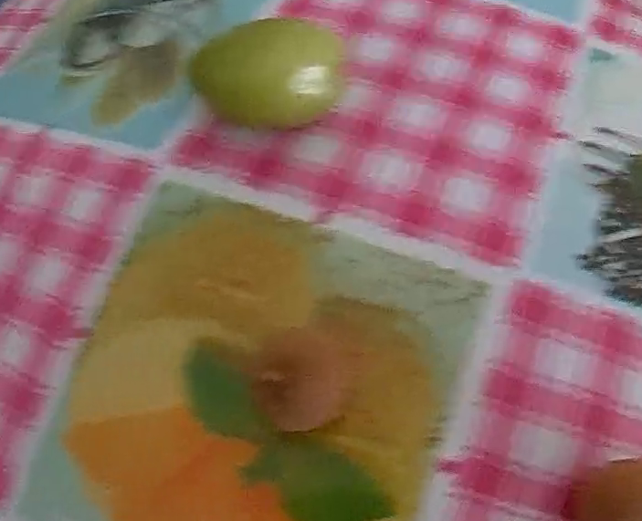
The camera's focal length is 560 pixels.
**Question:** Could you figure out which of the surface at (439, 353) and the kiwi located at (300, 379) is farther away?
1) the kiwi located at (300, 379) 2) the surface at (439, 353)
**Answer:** 2

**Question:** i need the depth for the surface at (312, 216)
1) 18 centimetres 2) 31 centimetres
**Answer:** 1

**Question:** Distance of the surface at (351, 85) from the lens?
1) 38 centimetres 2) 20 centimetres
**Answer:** 2

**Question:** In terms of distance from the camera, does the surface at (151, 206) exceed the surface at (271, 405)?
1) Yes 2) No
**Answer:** 1

